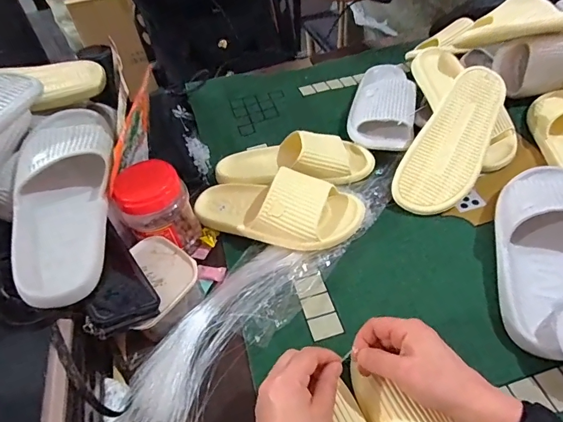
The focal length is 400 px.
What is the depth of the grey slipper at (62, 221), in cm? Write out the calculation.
Edges: (68, 109), (53, 308)
Physical span across the view: about 24.3 cm
Span in the image = sqrt((68 - 53)^2 + (308 - 109)^2) = 200 px
Depth = focal length * physical span / span in the image = 400 * 24.3 / 200 = 48.6 cm
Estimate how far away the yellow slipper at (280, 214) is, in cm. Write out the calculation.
Edges: (205, 190), (358, 230)
Physical span across the view: about 23.4 cm
Span in the image = sqrt((358 - 205)^2 + (230 - 190)^2) = 158 px
Depth = focal length * physical span / span in the image = 400 * 23.4 / 158 = 59.2 cm
